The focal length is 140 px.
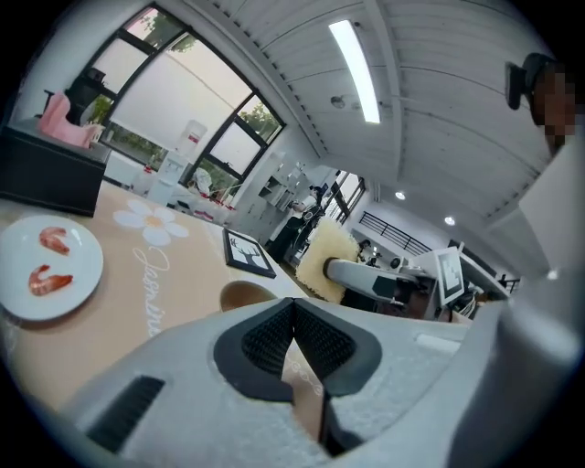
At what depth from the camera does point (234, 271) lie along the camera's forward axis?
0.313 m

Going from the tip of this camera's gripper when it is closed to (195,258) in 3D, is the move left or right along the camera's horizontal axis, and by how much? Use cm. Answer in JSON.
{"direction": "left", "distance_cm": 21.4}

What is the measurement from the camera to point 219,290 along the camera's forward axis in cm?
22.6

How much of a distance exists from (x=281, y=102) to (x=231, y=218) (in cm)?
246.9

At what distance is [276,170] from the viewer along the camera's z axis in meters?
2.325

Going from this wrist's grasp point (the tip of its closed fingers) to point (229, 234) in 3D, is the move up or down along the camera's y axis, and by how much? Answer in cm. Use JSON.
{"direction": "up", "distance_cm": 3.7}

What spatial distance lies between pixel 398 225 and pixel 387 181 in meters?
3.299

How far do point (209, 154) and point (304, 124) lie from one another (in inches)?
79.26

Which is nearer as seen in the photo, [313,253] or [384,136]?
[313,253]

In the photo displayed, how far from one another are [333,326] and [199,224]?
469 mm

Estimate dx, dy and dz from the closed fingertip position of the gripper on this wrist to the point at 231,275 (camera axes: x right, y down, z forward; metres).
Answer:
(-0.146, 0.051, 0.180)

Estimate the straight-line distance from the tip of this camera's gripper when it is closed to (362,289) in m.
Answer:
0.063

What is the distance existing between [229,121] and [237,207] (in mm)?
1608

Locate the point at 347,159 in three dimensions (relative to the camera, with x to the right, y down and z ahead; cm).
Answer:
(133.4, -170.8, 300.9)

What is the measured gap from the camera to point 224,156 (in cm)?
226.2

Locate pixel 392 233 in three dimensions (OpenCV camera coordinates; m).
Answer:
(3.985, 0.151, 4.816)

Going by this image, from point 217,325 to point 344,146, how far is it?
349.1 cm

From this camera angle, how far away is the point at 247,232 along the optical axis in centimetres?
258.8

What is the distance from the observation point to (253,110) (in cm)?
210.3

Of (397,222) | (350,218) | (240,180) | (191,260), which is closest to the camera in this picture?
(191,260)

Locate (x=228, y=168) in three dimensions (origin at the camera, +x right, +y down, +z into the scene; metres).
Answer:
(-1.263, -1.197, 2.426)

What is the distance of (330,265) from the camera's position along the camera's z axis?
146mm

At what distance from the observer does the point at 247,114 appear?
2.084 m

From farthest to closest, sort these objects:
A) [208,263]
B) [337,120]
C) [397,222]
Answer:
[397,222]
[337,120]
[208,263]

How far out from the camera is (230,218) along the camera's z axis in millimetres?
2435

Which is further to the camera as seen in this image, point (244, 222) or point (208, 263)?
point (244, 222)

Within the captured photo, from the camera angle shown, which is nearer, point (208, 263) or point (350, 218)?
point (208, 263)
